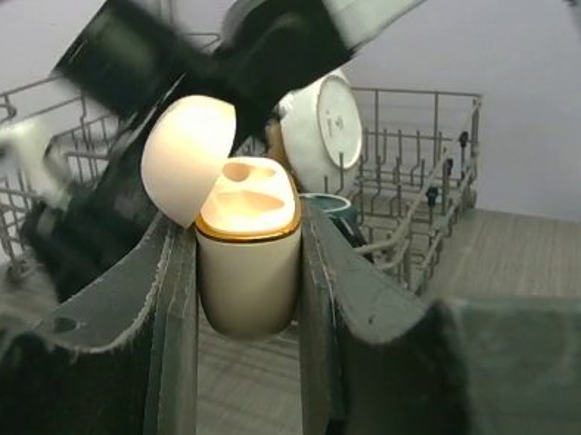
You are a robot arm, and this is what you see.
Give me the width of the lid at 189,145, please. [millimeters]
About 15 mm.
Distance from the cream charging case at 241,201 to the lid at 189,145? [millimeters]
About 18 mm.
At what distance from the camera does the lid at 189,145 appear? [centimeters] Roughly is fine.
About 11 cm.
